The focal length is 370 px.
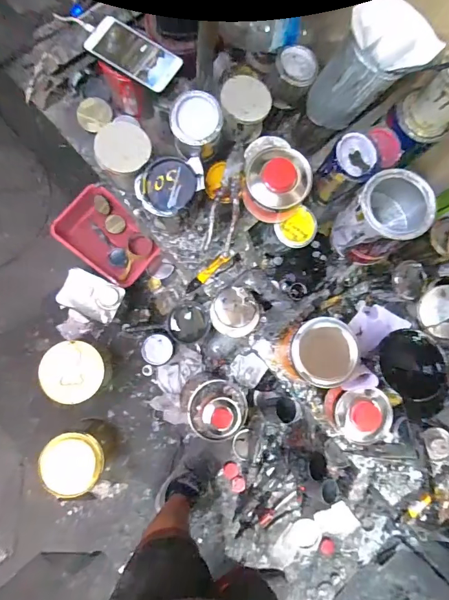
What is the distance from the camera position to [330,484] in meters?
1.154

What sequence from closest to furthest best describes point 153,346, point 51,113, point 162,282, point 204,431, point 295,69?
point 295,69 → point 51,113 → point 204,431 → point 153,346 → point 162,282

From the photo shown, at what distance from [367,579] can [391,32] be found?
1.519m

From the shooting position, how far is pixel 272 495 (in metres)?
1.222

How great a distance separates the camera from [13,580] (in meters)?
1.077

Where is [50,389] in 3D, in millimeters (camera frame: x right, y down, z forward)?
(-472, 244, 1018)

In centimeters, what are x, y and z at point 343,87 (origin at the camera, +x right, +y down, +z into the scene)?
(18.4, -32.8, 57.8)

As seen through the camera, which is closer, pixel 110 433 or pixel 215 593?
pixel 215 593

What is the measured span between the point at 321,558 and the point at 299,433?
0.407 m

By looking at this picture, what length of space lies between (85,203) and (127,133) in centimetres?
63.4

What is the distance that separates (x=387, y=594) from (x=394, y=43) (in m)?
1.549

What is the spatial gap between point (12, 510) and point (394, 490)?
1074 mm

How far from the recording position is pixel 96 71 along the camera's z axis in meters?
0.714

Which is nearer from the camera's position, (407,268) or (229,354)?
(407,268)

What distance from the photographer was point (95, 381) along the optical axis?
1.033m

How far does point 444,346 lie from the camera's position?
649 millimetres

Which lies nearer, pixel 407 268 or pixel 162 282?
pixel 407 268

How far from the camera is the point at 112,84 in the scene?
716 millimetres

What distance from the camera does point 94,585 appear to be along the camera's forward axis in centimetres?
112.1

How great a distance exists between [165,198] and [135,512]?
3.418ft

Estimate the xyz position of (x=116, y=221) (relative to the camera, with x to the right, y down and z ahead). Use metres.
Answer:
(-0.374, -0.273, 1.300)

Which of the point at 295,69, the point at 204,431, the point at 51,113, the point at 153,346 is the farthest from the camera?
the point at 153,346

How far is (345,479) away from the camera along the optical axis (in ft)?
3.916
